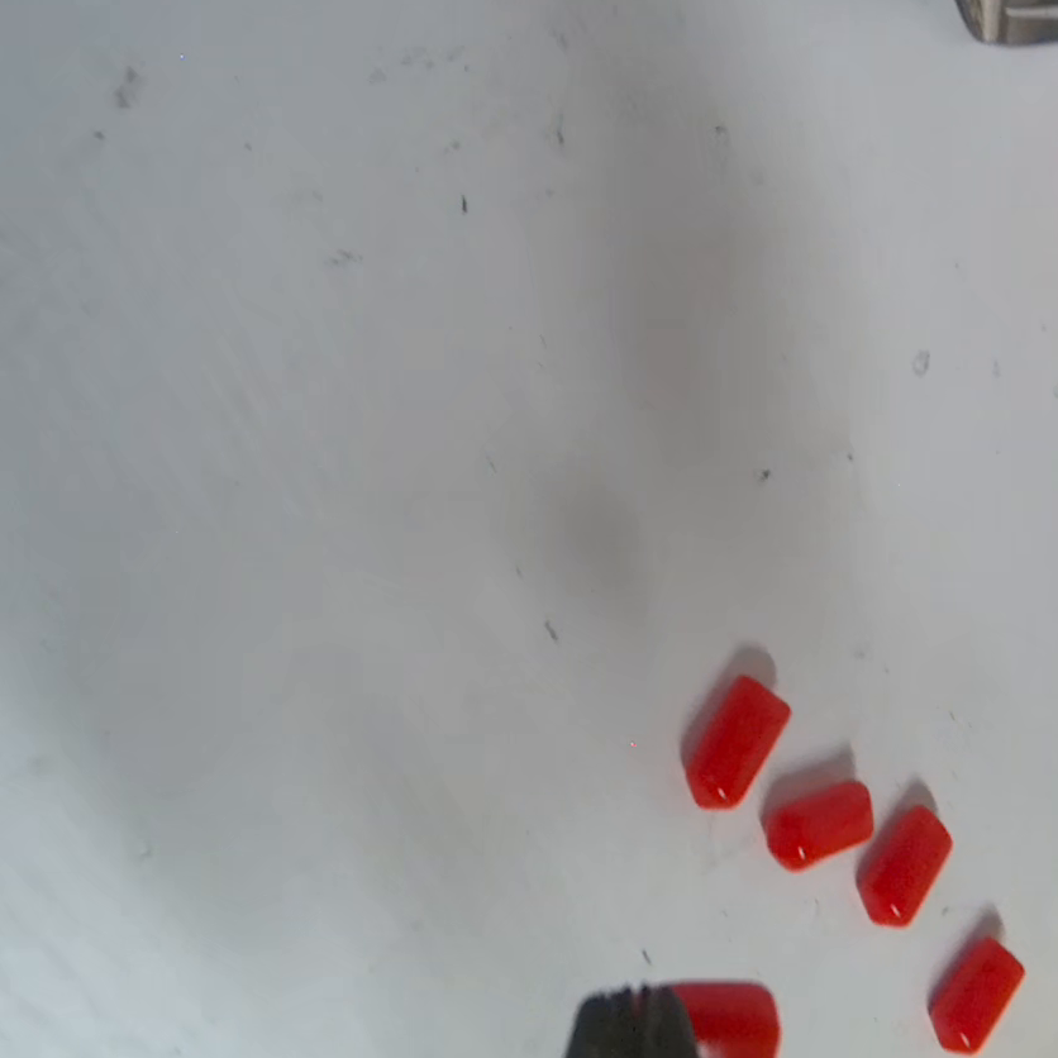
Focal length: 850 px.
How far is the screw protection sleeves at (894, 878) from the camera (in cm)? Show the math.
Actual size ~ 2.6 cm
Edge pixels: (871, 919), (934, 810)
Size in pixels = sqrt((934 - 871)**2 + (919 - 810)**2) = 126 px
Depth = focal length * actual size / size in pixels = 850 * 2.6 / 126 = 17.5 cm
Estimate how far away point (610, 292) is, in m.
0.153
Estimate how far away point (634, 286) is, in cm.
15.5
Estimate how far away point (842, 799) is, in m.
0.173
